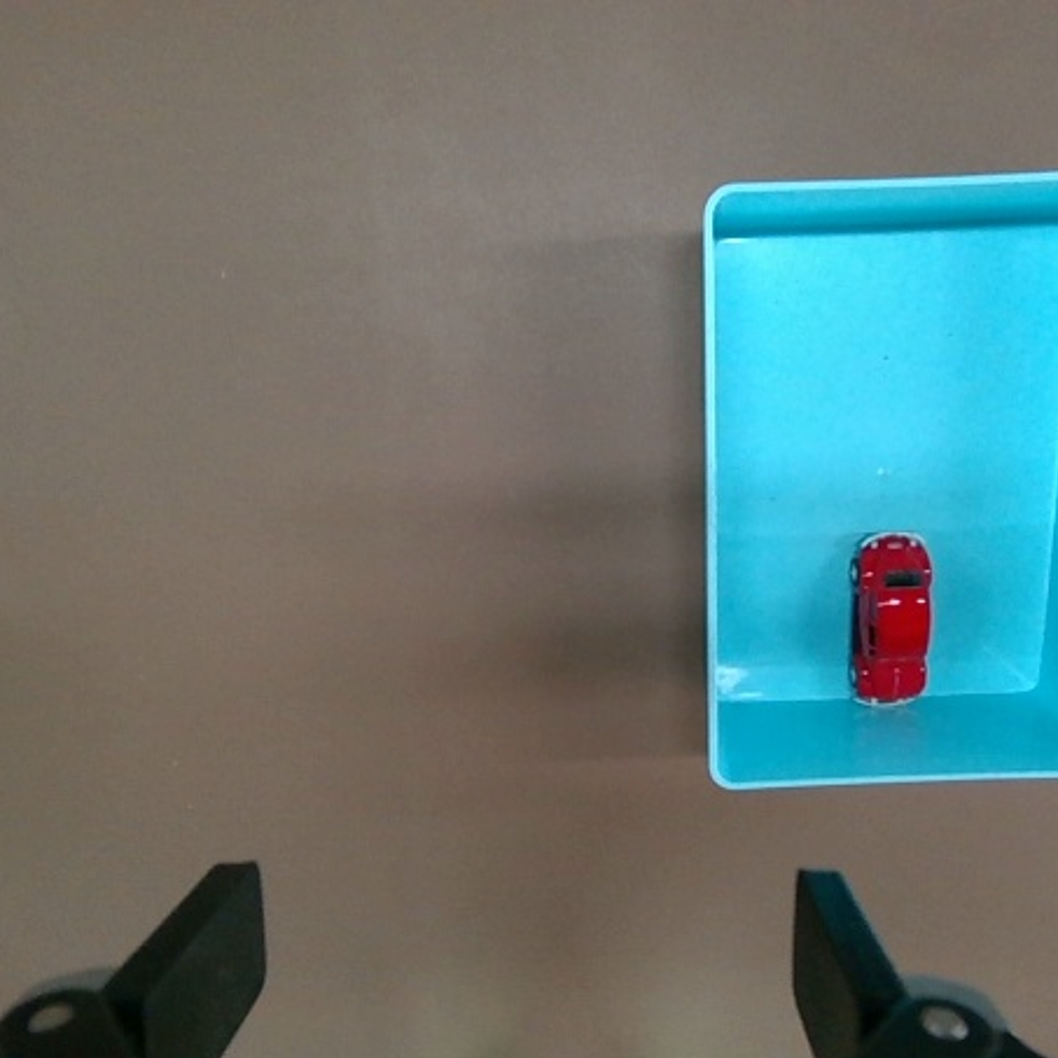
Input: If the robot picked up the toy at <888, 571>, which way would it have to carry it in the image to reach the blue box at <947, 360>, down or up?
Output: Up.
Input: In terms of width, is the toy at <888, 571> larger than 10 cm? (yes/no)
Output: No.
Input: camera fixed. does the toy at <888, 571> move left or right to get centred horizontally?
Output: Left.
